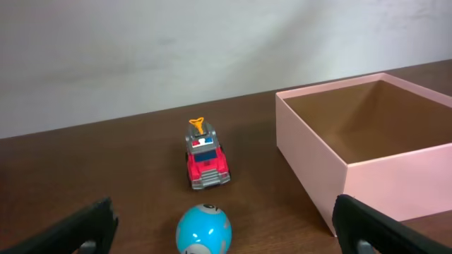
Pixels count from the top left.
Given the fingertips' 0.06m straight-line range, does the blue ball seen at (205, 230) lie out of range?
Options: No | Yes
Yes
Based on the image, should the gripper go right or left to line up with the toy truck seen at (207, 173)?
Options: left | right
left
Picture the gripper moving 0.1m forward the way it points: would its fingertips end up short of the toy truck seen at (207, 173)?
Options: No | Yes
Yes
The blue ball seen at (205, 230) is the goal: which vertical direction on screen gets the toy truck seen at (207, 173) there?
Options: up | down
down
